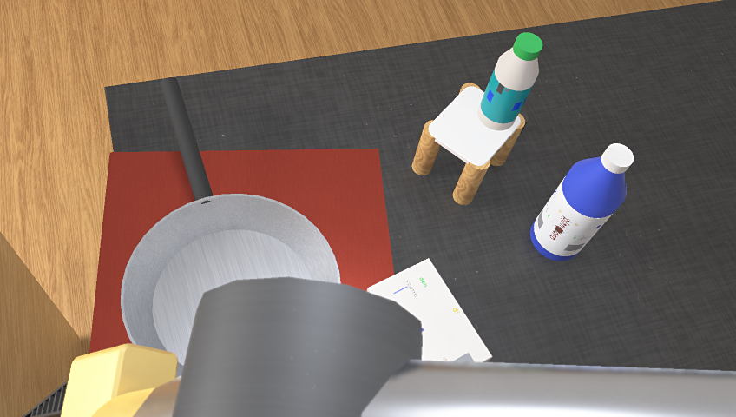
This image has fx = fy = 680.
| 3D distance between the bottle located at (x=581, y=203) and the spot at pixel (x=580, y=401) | 0.545 m |
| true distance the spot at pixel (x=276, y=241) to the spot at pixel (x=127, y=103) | 0.289 m |
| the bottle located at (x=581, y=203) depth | 0.764 m |
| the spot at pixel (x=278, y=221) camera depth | 0.827 m |
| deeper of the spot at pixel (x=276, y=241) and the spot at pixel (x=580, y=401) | the spot at pixel (x=276, y=241) |
